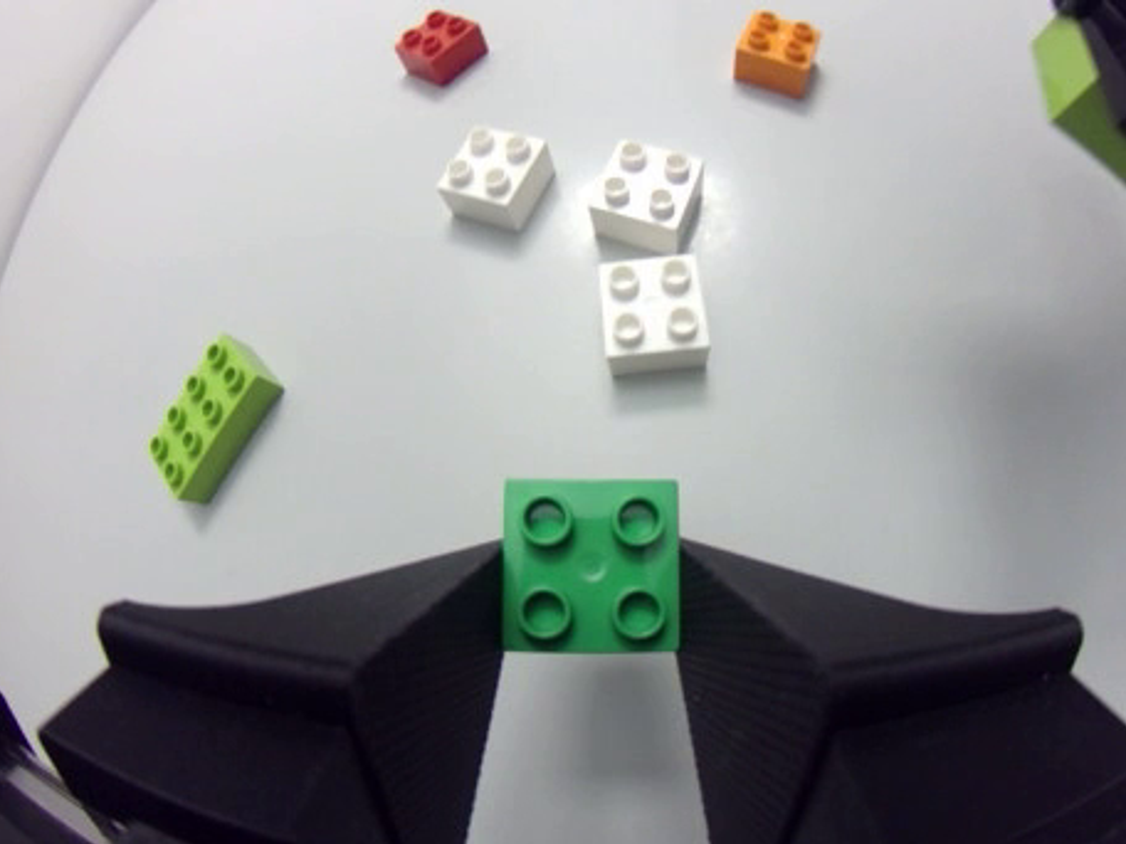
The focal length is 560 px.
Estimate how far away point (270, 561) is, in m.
0.18
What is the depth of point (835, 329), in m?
0.18
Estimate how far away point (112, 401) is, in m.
0.22
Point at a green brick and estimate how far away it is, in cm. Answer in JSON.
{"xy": [593, 563], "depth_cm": 9.2}
